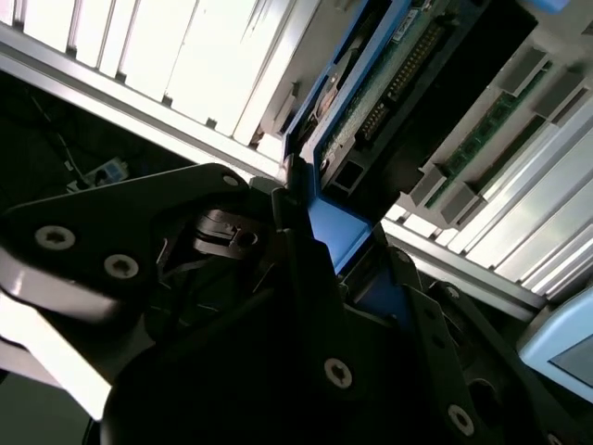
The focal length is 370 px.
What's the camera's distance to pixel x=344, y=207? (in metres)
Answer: 0.122 metres
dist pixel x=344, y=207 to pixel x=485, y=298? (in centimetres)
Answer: 36.1 centimetres
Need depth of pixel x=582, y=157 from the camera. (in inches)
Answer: 12.6 inches
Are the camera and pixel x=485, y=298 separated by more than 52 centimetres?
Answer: no
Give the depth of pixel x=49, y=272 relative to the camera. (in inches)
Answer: 2.4 inches
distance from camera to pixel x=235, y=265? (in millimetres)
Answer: 109 millimetres
